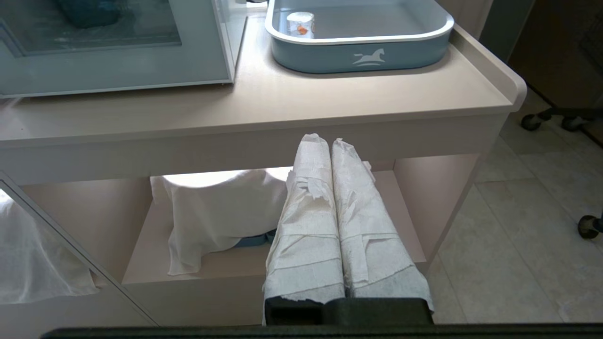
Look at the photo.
please estimate depth for the spot at [407, 142] Answer: Approximately 497mm
how far apart the spot at [127, 77] and the spot at [64, 306] Answer: Approximately 757mm
distance from the spot at [569, 301] to the spot at [407, 142]? Answer: Approximately 1140mm
Tell me how far into the scene the spot at [317, 48] sits, measured from the camera. Answer: Approximately 508mm
Quick one: depth of the spot at [457, 168]? Answer: Approximately 612mm
